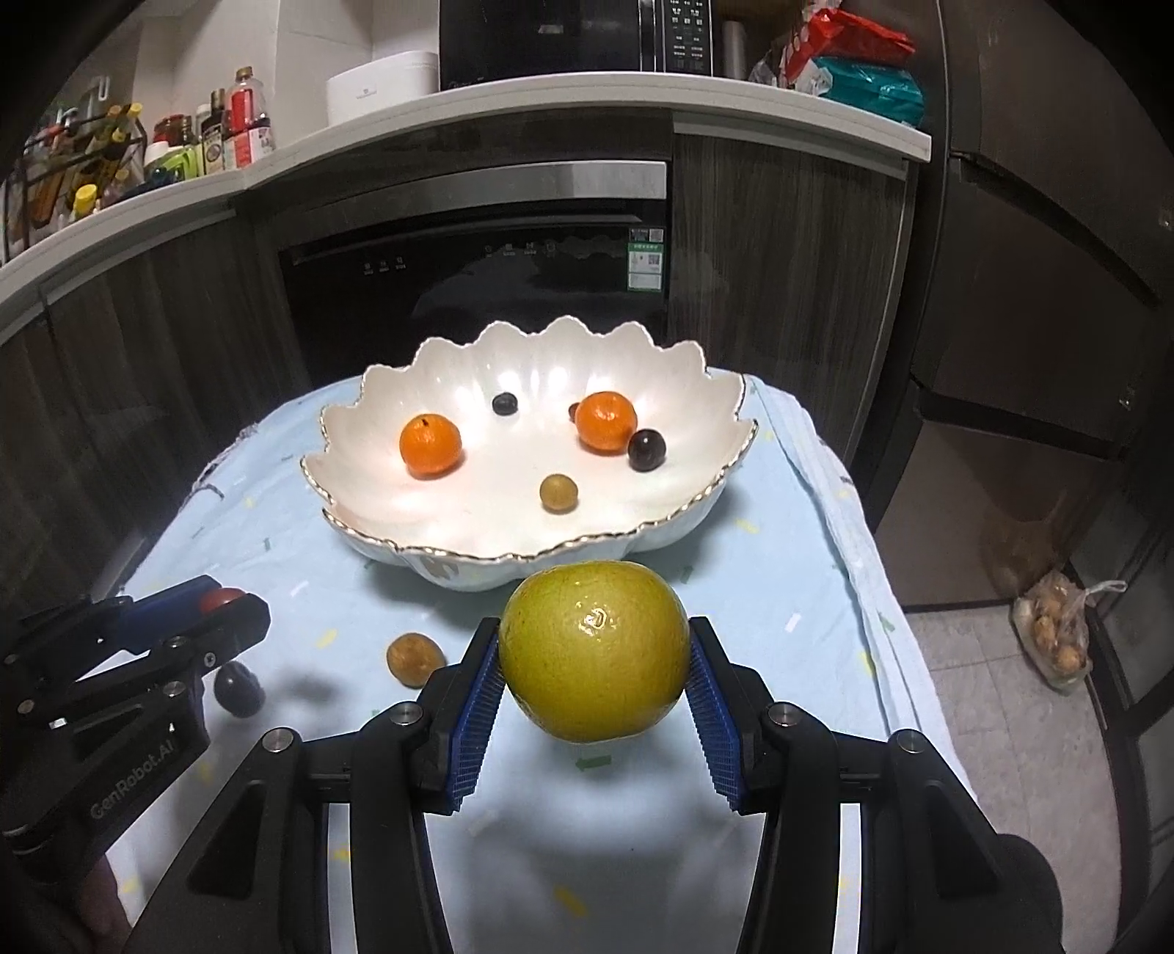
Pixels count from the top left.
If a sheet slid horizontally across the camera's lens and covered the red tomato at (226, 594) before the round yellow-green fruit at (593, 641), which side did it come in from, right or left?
Left.
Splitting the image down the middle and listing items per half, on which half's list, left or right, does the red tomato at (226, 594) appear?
Left.
